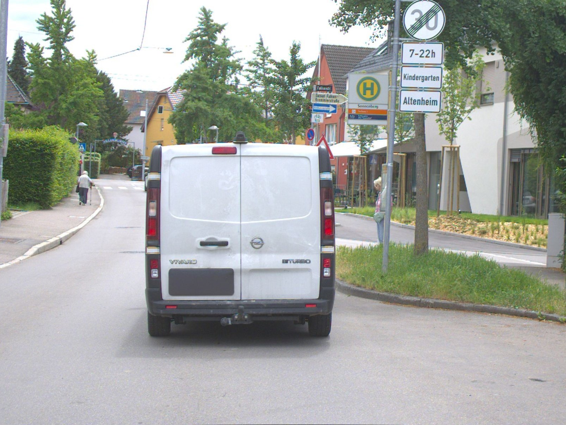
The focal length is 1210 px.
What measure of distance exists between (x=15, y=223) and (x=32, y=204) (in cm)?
956

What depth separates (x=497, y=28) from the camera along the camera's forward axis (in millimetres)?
17834

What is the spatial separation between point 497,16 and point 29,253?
37.7 ft

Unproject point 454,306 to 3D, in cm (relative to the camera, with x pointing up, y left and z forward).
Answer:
(-117, -215, 1519)

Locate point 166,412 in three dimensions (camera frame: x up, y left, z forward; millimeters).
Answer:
(-1355, 798, 8289)

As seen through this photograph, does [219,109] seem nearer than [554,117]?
No

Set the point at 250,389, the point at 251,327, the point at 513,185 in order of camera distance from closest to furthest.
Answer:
the point at 250,389 → the point at 251,327 → the point at 513,185

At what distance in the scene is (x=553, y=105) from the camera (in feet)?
79.5

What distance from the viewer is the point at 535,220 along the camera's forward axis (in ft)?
124

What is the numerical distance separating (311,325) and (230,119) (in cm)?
6764

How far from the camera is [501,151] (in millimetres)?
48385

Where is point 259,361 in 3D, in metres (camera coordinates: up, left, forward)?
(-1.32, 0.21, 10.84)

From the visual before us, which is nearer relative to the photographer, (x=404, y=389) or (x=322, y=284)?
(x=404, y=389)

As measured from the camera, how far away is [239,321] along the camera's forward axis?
1105 centimetres

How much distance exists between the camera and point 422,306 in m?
15.5

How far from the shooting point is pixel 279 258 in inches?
440

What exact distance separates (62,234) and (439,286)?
54.7 feet

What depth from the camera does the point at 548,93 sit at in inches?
963

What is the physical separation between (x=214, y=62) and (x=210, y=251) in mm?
69527

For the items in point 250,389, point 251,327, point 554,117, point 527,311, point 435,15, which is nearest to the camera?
point 250,389

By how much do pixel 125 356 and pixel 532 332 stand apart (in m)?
4.76

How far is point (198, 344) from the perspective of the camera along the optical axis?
11.9 m

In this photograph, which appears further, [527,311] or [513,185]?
[513,185]
